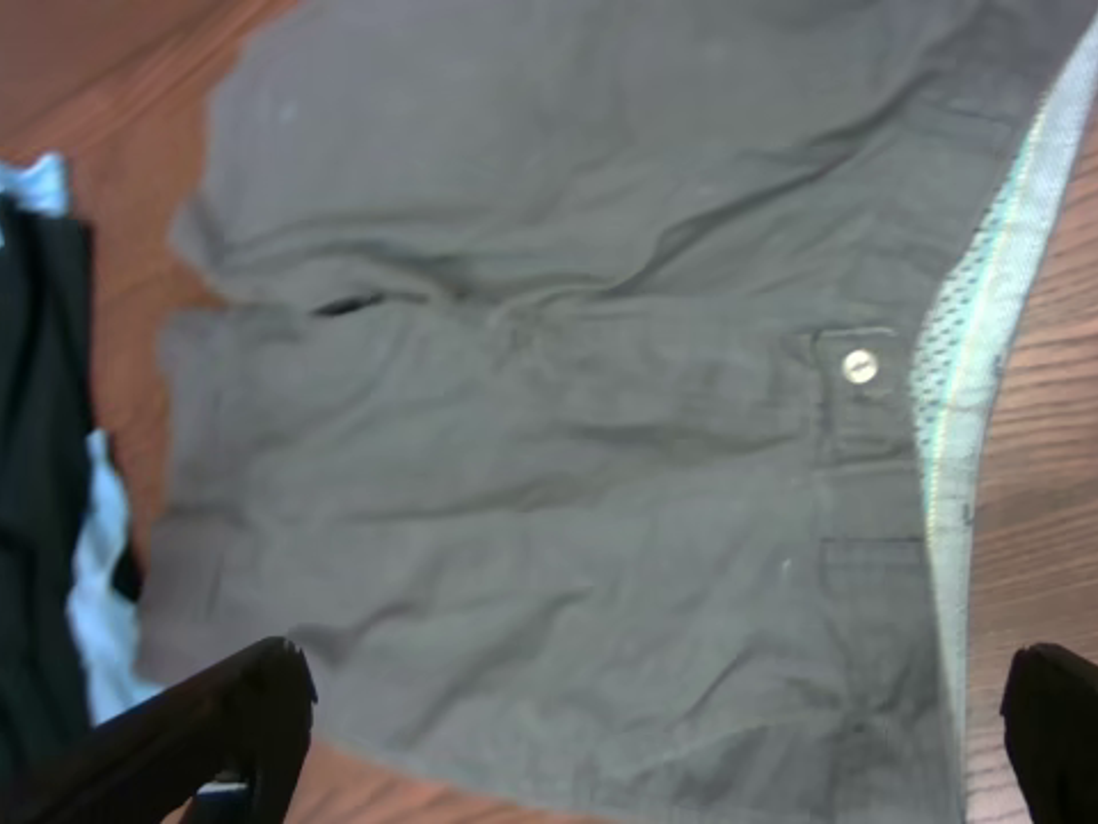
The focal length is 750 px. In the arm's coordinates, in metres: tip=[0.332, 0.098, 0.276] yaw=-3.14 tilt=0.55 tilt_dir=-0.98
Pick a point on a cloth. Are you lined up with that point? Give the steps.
Cloth: at (543, 456)
Going straight down, the gripper lands at: (847, 492)
Gap right in the image: about -0.169 m
Gap up in the image: about 0.014 m
Image right, in the arm's axes = (cos(yaw), sin(yaw)) = (cos(-3.14), sin(-3.14)) = (-1.000, -0.002)
Image up, in the arm's axes = (-sin(yaw), cos(yaw)) = (0.002, -1.000)
Move = gap right * image right + gap up * image up = -0.169 * (-1.000, -0.002) + 0.014 * (0.002, -1.000) = (0.169, -0.014) m
New position = tip + move = (0.332, 0.098) + (0.169, -0.014) = (0.501, 0.084) m
Distance to move = sqrt(0.169^2 + (-0.014)^2) = 0.170 m
Lined up (within 0.02 m)? 0.170 >= 0.02, so no
